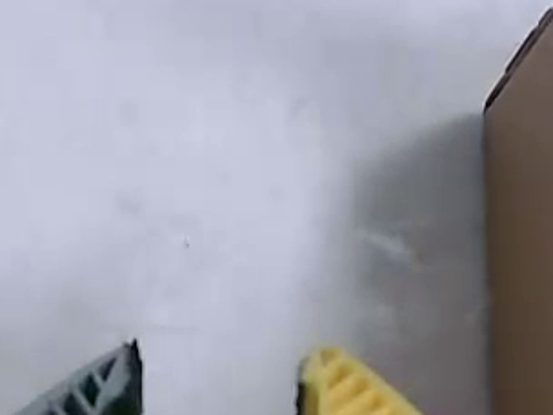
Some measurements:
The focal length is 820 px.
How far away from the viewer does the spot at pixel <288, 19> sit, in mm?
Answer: 217 mm
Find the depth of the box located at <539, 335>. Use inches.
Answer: 6.4 in
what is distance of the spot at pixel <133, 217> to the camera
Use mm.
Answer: 191 mm
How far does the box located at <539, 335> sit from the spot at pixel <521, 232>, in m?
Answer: 0.025 m
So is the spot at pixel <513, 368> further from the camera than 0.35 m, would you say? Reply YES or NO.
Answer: NO
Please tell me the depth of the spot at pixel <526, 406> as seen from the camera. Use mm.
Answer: 165 mm
